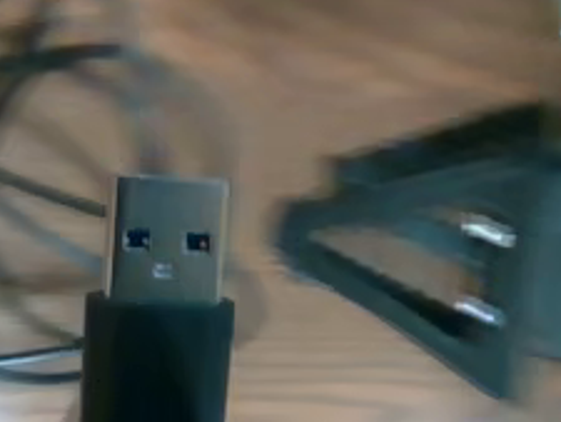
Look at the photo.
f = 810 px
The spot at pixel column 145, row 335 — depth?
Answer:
I'd say 8.6 cm.
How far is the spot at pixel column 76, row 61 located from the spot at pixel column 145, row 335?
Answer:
Approximately 28.3 cm.
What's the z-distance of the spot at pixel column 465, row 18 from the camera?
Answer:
47.5 cm from the camera.
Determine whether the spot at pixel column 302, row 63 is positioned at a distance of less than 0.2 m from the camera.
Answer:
No.
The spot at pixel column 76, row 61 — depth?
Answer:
34.7 cm from the camera.
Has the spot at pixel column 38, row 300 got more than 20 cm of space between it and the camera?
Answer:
Yes.
